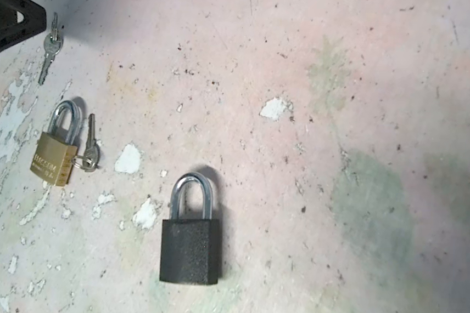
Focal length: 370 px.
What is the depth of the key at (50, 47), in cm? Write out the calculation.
Real size ≈ 4.6 cm
Edge pixels: (39, 84), (58, 26)
Size in pixels = √((58 − 39)² + (84 − 26)²) = 61 px
Depth = focal length × real size / size in pixels = 370 × 4.6 / 61 = 27.9 cm
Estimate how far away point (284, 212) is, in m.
0.169
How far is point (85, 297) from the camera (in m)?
0.222
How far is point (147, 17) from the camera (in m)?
0.242
